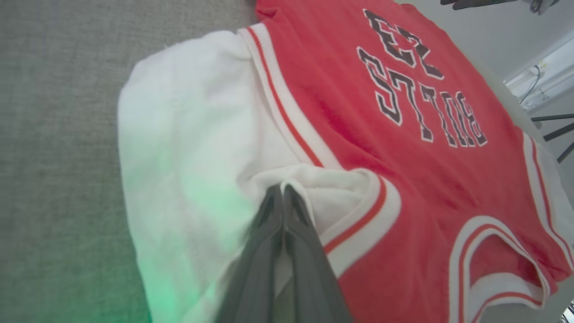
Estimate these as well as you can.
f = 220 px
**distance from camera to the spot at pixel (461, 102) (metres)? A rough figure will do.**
0.22

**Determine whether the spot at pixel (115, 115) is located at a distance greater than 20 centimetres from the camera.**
no

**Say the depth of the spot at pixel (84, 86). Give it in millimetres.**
83

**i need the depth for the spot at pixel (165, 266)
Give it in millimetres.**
71

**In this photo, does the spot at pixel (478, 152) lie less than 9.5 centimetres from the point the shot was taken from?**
no

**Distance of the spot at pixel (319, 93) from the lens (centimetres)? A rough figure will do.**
12

